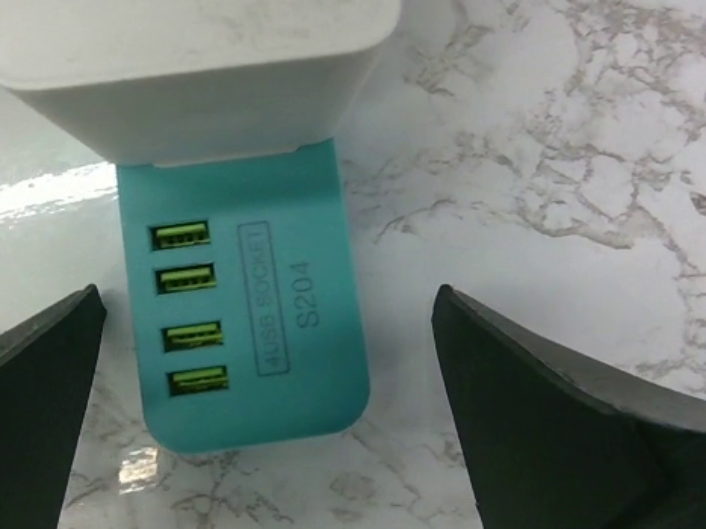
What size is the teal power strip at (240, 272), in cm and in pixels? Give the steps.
Physical size ≈ 6.0 cm
Endpoints: (227, 162), (262, 441)
Apparent size = √((262 - 227)² + (441 - 162)²) = 281 px
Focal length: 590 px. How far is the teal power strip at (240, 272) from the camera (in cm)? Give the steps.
Distance = focal length × physical size / apparent size = 590 × 6.0 / 281 = 12.6 cm
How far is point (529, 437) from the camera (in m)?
0.096
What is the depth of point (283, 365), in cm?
12.5
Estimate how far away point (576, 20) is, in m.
0.167
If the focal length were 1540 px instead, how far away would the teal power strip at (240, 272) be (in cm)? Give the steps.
Distance = focal length × physical size / apparent size = 1540 × 6.0 / 281 = 32.9 cm
